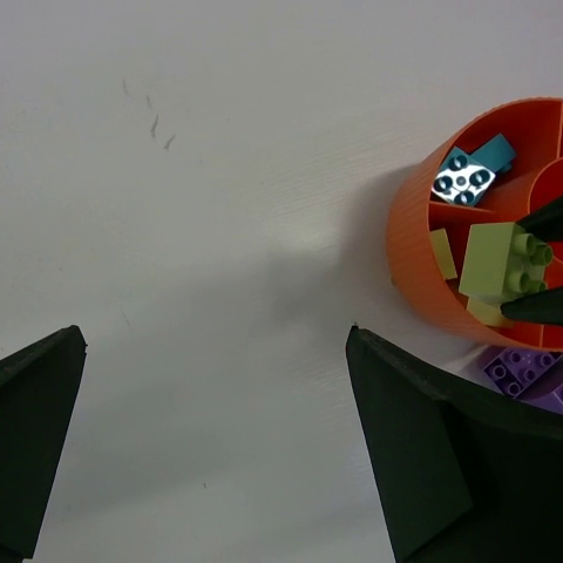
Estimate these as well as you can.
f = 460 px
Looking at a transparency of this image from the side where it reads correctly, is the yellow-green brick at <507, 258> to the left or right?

Right

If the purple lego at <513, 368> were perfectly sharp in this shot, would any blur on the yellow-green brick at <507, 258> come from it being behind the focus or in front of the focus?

In front of the focus

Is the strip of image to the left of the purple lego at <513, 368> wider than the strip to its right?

Yes

